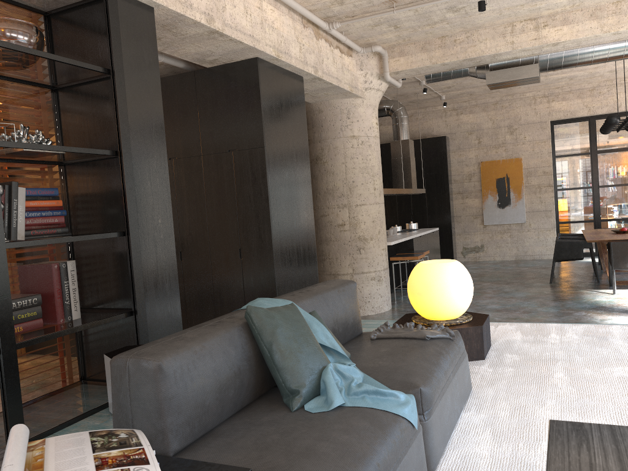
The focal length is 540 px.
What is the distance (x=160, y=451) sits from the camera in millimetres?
1658

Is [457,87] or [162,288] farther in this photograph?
[457,87]

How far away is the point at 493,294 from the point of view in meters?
8.54

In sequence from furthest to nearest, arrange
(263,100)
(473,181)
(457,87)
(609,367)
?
1. (473,181)
2. (457,87)
3. (263,100)
4. (609,367)

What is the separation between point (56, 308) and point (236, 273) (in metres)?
2.33

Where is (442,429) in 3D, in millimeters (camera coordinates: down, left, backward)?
(832, -551, -2332)

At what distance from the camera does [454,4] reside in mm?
5956

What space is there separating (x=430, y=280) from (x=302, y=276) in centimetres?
226

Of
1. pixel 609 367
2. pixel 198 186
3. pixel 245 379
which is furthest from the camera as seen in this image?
pixel 198 186

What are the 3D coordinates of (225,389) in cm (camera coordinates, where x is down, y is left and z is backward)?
(53, 31, -189)

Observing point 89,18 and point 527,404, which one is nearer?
point 527,404

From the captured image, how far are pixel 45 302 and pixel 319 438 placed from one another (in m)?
2.26

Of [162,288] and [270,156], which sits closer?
[162,288]

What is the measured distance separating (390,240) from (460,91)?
4627mm

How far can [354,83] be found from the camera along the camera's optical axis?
7151mm

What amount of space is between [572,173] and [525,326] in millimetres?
9109

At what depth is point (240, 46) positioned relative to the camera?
477 centimetres

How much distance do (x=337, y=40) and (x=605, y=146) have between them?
8108 millimetres

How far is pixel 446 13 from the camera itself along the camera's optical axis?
621 cm

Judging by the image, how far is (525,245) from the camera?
12577 mm

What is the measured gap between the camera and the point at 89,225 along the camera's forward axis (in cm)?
369

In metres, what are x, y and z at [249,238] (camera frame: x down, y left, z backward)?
(0.03, 0.63, -5.32)

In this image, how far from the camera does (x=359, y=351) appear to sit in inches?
104
